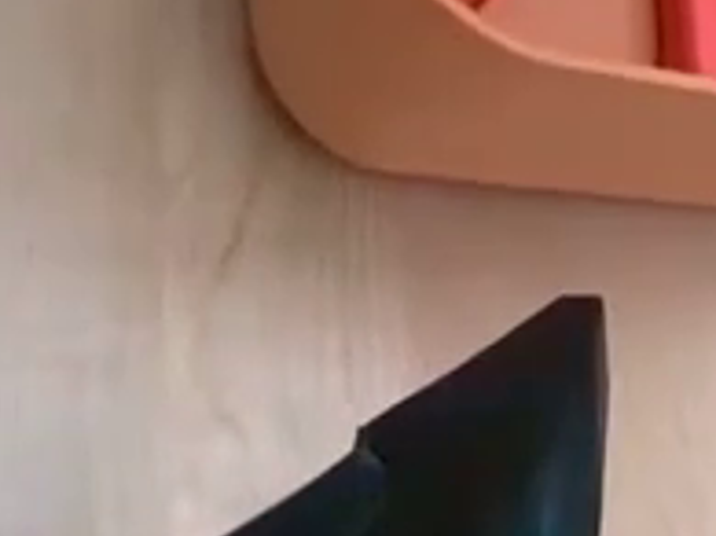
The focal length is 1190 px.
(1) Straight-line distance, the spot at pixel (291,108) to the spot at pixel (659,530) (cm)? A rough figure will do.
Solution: 12 cm.
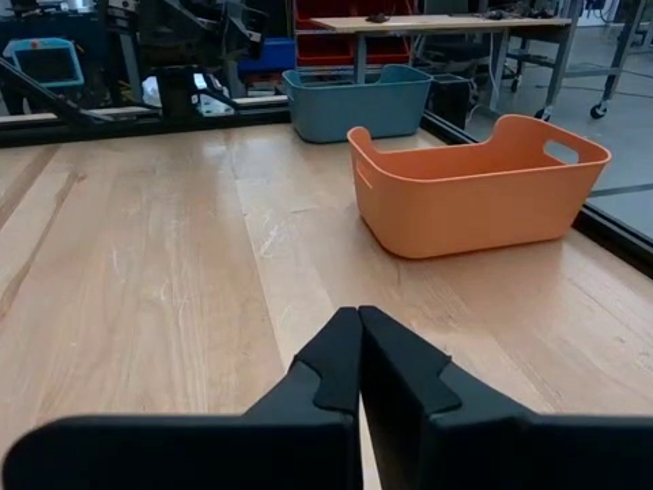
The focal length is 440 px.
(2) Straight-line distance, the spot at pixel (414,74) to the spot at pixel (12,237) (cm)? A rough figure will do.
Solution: 56 cm.
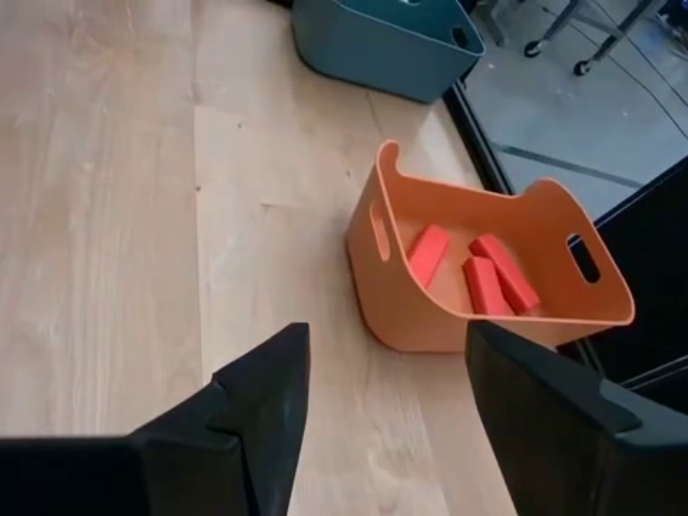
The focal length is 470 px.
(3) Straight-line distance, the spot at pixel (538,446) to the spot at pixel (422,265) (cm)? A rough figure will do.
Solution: 29 cm.
